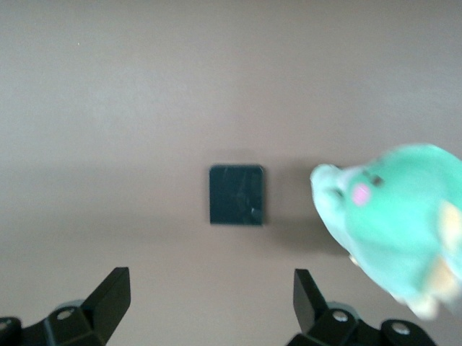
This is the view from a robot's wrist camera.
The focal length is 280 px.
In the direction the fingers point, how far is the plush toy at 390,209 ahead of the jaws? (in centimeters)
Around 4.4 centimeters to go.
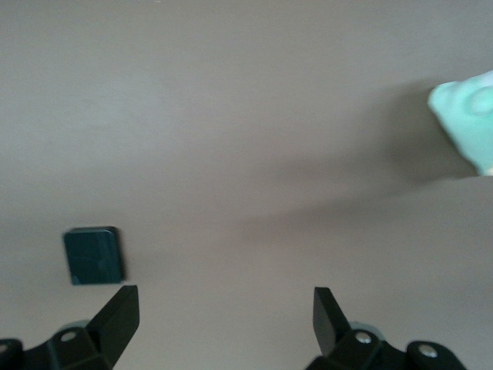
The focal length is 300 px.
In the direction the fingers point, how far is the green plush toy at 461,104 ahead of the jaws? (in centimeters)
Around 16.2 centimeters to go.
